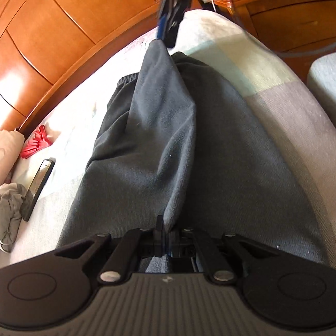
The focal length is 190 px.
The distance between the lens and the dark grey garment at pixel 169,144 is 171mm.
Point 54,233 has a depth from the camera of 254mm.
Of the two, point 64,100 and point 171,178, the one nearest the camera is point 171,178.
